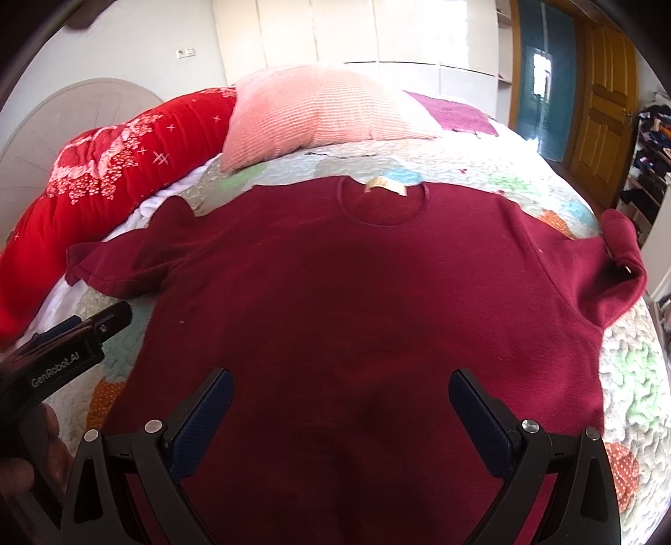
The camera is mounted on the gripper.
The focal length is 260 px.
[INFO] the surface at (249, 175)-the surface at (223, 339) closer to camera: The surface at (223, 339).
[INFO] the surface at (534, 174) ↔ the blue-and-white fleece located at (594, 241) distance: Not visible.
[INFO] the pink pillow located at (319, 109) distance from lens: 34.2 cm.
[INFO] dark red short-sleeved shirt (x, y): (357, 294)
